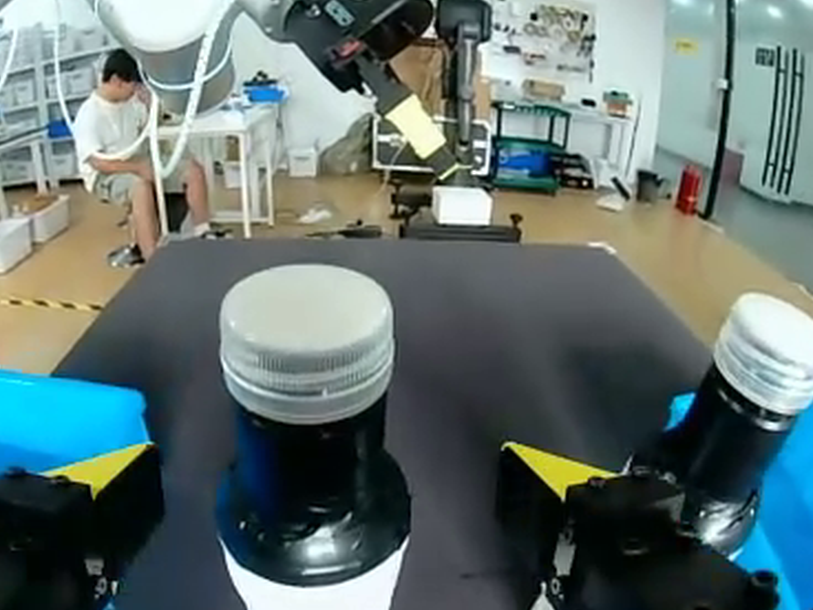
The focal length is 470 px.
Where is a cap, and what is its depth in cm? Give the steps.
Pixel: (303, 330)
Edge pixels: (222, 344), (392, 344)
Size in the image = 392 - 222 = 170 px
True size ~ 3.5 cm
Depth = focal length * true size / size in the image = 470 * 3.5 / 170 = 9.7 cm
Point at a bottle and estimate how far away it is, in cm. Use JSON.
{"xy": [314, 496], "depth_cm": 10.5}
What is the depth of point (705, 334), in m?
1.759
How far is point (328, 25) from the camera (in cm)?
33.8
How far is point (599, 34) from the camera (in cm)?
353.3
